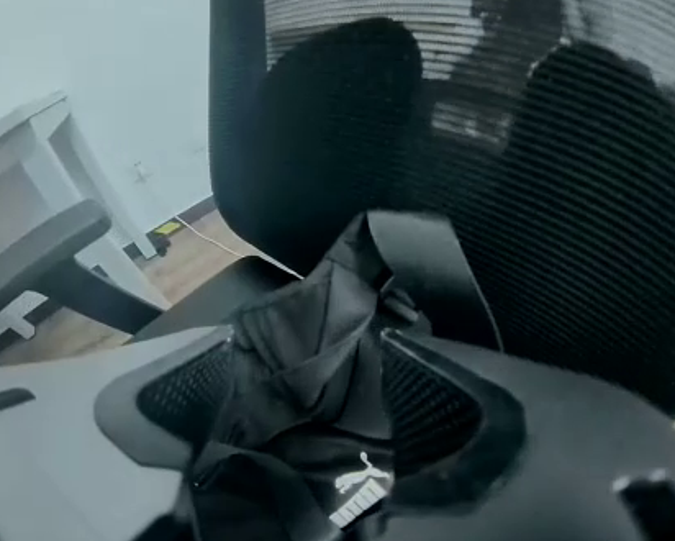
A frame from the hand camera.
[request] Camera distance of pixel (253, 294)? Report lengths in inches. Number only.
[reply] 12.5
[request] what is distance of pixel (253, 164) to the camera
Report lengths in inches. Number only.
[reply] 8.2
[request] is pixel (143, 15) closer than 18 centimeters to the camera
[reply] No
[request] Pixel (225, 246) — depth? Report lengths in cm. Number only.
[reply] 93.4
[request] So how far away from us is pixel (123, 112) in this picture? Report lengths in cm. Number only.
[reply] 52.0
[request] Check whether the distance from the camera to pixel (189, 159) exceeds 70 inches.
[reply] No
